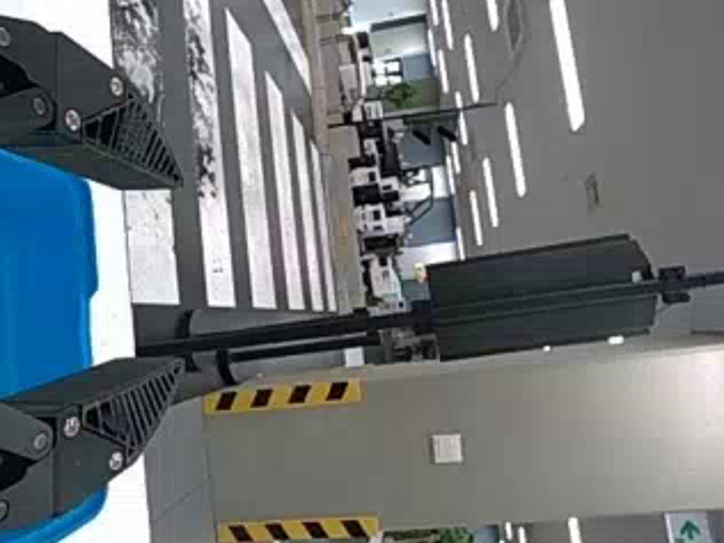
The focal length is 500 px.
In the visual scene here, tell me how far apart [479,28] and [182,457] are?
7267mm

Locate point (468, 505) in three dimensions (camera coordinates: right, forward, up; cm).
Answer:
(48.5, 228.4, -107.0)

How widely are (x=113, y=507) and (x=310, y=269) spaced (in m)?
4.850

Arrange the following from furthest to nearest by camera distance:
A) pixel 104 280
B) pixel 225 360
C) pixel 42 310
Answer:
pixel 225 360
pixel 104 280
pixel 42 310

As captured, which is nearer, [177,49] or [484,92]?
[177,49]

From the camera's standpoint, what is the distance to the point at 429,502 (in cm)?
230.4

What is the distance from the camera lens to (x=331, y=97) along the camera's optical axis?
7.470 m

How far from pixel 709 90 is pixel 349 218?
5.371m

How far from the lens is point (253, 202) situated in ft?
12.229

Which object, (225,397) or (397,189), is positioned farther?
(397,189)

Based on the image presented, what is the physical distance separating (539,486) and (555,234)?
3.822 m

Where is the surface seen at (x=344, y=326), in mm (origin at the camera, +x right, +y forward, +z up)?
(-59, 1652, -182)

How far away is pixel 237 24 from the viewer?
152.10 inches

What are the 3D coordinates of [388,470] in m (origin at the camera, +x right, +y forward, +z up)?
(0.121, 2.336, -0.936)

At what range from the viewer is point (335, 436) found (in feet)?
7.799

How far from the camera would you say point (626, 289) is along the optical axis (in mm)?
1570

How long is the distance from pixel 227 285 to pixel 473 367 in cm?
152.9

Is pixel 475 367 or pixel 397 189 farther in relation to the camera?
pixel 397 189

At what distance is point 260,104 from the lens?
421.7 cm

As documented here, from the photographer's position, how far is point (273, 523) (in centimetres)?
237.7

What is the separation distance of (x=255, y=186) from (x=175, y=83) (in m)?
1.269

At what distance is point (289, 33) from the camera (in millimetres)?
5884

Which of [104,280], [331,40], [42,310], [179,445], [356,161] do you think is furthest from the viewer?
[356,161]
